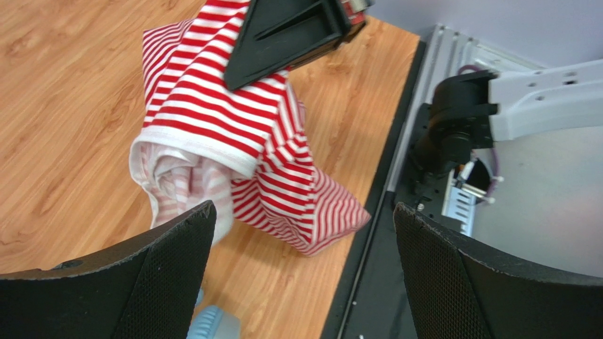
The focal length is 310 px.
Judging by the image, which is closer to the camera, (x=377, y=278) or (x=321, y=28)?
(x=321, y=28)

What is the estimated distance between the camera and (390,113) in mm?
496

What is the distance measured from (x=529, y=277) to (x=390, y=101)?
0.472 m

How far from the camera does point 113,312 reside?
0.231 ft

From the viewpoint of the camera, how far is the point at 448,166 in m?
0.414

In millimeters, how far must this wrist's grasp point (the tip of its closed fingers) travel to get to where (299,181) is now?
88

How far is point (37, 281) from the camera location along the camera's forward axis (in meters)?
0.053

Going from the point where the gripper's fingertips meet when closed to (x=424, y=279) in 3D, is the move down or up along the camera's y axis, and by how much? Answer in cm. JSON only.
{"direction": "down", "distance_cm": 2.0}

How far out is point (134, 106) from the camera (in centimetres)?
43.1

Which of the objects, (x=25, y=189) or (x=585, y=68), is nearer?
(x=585, y=68)

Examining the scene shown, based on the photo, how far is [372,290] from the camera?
37.6 cm

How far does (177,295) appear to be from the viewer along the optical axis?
0.105m

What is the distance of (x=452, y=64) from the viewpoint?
56.3cm

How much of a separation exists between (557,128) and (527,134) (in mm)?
24

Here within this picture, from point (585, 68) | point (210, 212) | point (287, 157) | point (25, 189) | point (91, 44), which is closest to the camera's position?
point (210, 212)

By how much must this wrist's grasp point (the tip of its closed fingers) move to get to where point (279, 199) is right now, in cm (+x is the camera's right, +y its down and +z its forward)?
(-2.1, 0.3, 10.1)

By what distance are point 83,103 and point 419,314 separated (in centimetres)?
49.2

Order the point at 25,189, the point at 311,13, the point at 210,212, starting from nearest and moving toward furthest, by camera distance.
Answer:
the point at 210,212
the point at 311,13
the point at 25,189

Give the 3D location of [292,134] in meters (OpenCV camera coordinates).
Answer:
(-0.009, -0.027, 0.217)

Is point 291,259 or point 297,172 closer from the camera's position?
point 297,172

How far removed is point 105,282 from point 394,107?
49.3 centimetres

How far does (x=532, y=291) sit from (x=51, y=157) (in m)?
0.494

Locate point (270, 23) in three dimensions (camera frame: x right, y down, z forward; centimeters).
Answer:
(-2.2, -9.5, 19.4)

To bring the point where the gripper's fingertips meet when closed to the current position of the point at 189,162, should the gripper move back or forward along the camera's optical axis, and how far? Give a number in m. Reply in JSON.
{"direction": "forward", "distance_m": 0.046}

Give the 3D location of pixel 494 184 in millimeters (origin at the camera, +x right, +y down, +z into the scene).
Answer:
(284, 18, 457)

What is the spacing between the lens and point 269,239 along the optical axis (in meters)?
0.384

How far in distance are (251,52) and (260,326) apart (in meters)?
0.292
